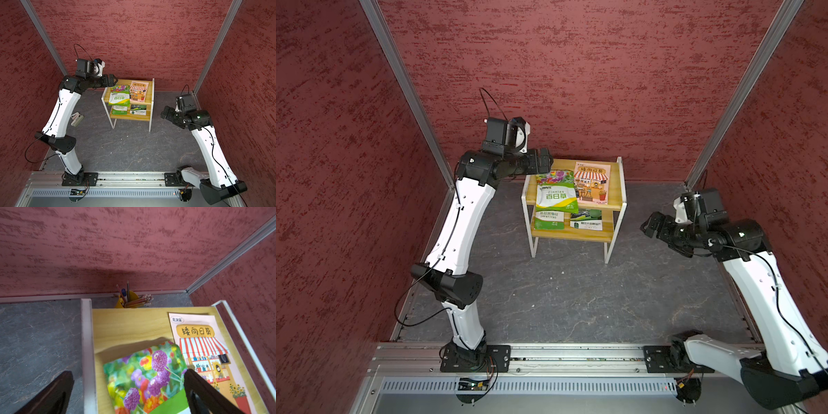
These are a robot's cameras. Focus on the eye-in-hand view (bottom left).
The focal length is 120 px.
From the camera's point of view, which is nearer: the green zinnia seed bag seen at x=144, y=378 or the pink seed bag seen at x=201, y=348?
The closer one is the green zinnia seed bag.
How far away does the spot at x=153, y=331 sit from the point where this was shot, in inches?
It's 7.4 in away.
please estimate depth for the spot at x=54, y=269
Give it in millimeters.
It's 372 mm away.
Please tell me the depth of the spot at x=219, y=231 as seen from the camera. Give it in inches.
18.4 in or so.
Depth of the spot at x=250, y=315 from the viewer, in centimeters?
61.6 cm or so.
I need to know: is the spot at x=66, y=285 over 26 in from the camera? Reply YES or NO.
NO
